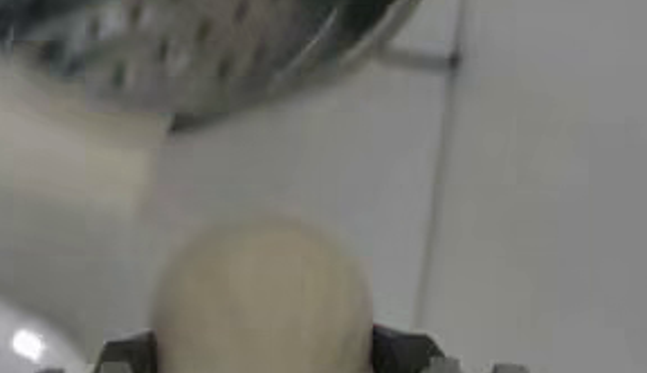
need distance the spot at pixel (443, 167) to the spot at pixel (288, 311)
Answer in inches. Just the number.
16
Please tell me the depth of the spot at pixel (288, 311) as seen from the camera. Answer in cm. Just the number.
23
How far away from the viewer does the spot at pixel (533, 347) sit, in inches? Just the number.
22
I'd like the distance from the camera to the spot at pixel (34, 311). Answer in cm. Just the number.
45
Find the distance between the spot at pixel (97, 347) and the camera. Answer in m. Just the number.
0.47
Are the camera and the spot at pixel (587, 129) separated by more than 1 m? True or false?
false
